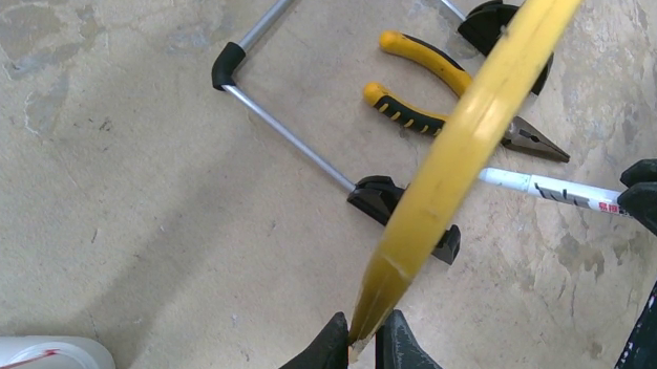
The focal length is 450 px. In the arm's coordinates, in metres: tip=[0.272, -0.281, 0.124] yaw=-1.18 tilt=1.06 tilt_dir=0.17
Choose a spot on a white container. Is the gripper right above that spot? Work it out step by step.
White container: at (2, 366)
Where the gripper would land: (303, 319)
Offset right in the picture: about -0.126 m
Offset up in the picture: about -0.020 m
Picture right, in the arm's axes = (cos(yaw), sin(yaw)) = (cos(-1.18), sin(-1.18)) = (0.381, -0.925)
Picture up, in the arm's axes = (-sin(yaw), cos(yaw)) = (0.925, 0.381)
Move = offset right * picture right + offset up * picture up = -0.126 * (0.381, -0.925) + (-0.020) * (0.925, 0.381) = (-0.067, 0.109) m
Target = tip + move = (0.272, -0.281) + (-0.067, 0.109) = (0.205, -0.172) m
Distance to move = sqrt((-0.067)^2 + 0.109^2) = 0.128 m
Lined up (within 0.02 m)? 0.128 >= 0.02, so no
